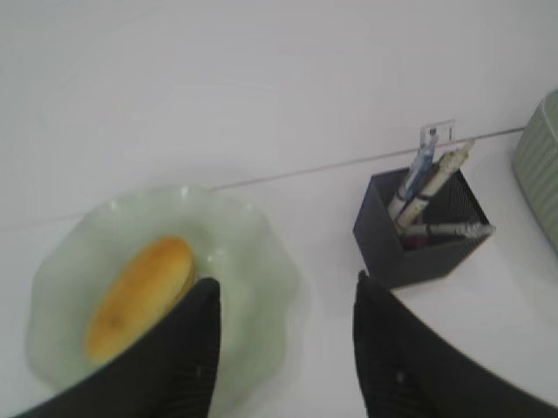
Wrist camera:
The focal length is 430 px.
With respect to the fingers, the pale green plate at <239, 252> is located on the left.
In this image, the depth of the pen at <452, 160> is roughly 322 mm.
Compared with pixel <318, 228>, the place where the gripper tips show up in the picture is lower.
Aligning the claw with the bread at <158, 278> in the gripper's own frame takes 102 mm to the left and 115 mm down.
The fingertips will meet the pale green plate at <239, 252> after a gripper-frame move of 42 mm to the left, 123 mm down and 256 mm forward.
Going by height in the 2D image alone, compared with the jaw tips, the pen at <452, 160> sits higher.
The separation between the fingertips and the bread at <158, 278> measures 251 mm.
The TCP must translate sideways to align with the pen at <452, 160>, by 125 mm to the right.
